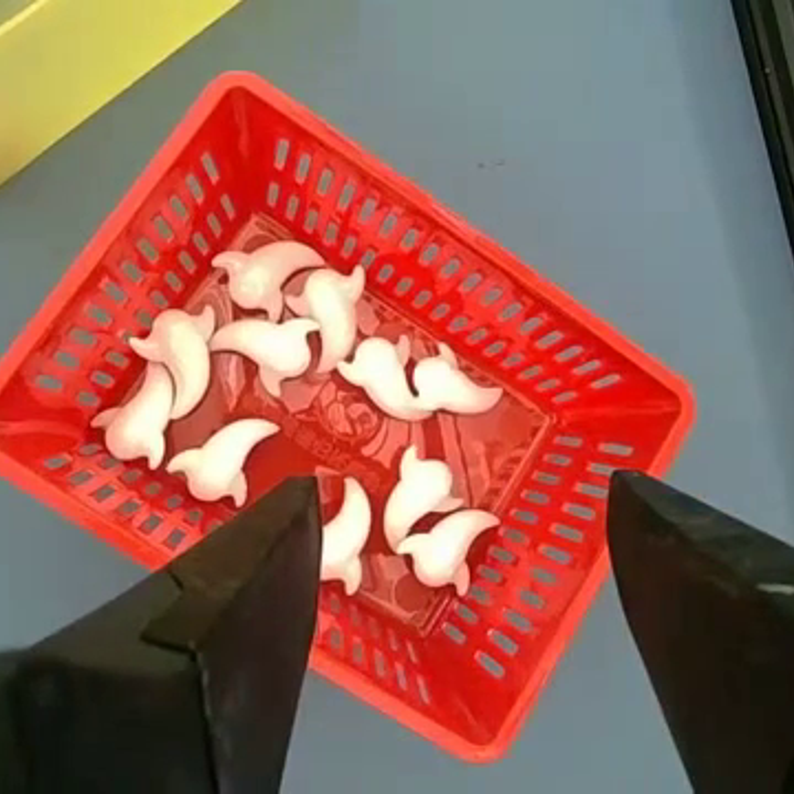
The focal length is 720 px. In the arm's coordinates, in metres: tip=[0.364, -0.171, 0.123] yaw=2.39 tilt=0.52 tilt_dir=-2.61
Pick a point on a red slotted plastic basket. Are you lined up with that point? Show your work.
Red slotted plastic basket: at (331, 398)
Spot straight below the gripper: (369, 510)
Gap right in the picture ≈ -0.012 m
Gap up in the picture ≈ 0.036 m
Picture right, in the arm's axes = (cos(yaw), sin(yaw)) = (cos(2.39), sin(2.39)) = (-0.731, 0.683)
Picture up, in the arm's axes = (-sin(yaw), cos(yaw)) = (-0.683, -0.731)
Move = gap right * picture right + gap up * picture up = -0.012 * (-0.731, 0.683) + 0.036 * (-0.683, -0.731) = (-0.016, -0.035) m
New position = tip + move = (0.364, -0.171) + (-0.016, -0.035) = (0.348, -0.206) m
Distance to move = sqrt((-0.016)^2 + (-0.035)^2) = 0.038 m
Lined up (within 0.02 m)? 0.038 >= 0.02, so no
